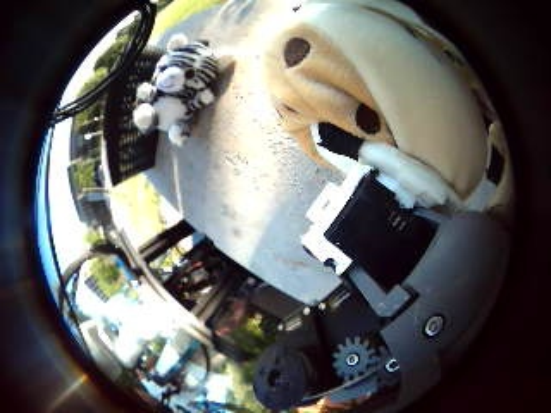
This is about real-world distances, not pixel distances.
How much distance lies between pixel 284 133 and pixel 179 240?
46.0 cm

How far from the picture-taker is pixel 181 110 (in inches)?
5.41

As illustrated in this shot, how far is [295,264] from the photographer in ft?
0.744

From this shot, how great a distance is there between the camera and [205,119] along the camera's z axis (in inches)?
6.83

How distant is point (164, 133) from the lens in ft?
0.729

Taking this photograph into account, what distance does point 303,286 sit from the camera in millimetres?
248

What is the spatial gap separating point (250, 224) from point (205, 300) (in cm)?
25.9

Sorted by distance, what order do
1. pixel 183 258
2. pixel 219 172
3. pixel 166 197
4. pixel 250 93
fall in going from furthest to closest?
pixel 183 258 → pixel 166 197 → pixel 219 172 → pixel 250 93

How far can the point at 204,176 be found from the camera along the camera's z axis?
22.2cm

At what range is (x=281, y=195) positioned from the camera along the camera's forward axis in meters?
0.180

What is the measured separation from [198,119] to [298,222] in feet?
0.773

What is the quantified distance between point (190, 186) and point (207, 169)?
78mm

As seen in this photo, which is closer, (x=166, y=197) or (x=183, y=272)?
(x=166, y=197)

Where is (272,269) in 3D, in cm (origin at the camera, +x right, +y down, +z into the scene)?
(-0.5, 14.0, 25.9)

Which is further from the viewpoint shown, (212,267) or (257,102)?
(212,267)

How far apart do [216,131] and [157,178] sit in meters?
0.291

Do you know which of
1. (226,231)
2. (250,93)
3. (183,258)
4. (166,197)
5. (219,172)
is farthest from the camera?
(183,258)

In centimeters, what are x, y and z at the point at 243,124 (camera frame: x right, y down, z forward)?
(-4.2, -10.6, 15.8)

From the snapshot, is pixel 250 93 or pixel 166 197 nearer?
pixel 250 93

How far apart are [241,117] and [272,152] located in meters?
0.066

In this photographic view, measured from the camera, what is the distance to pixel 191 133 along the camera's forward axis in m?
0.193

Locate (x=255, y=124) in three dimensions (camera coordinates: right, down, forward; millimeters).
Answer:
(-25, -101, 153)

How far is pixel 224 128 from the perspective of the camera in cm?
16.9
